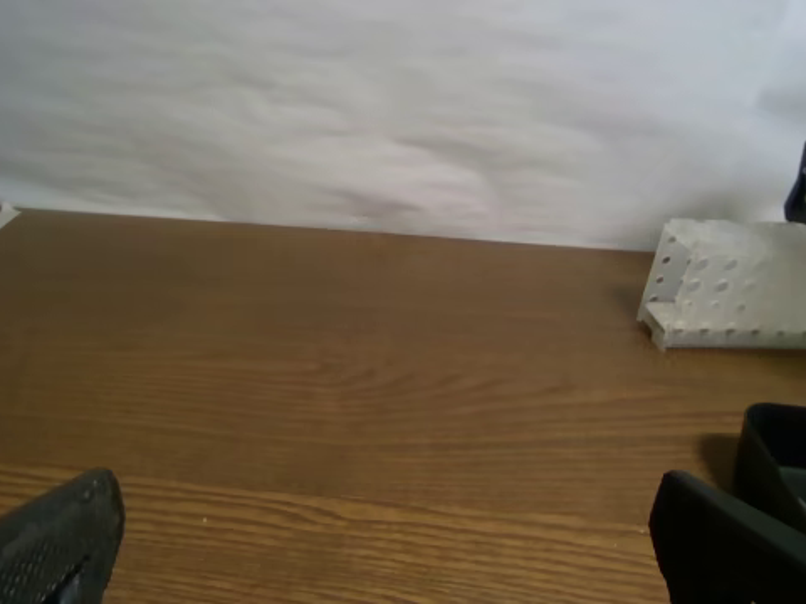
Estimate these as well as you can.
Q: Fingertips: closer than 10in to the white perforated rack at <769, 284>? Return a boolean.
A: false
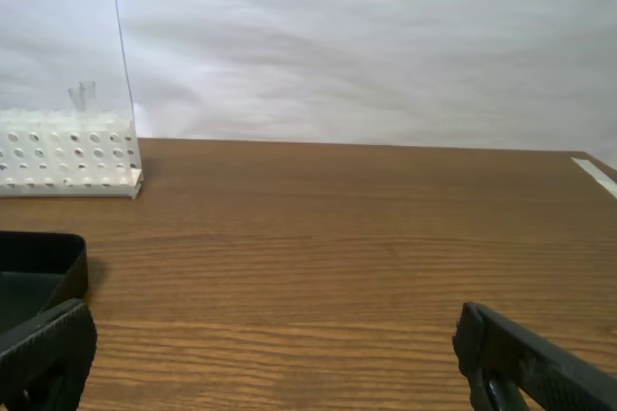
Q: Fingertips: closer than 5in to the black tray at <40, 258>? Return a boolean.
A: false
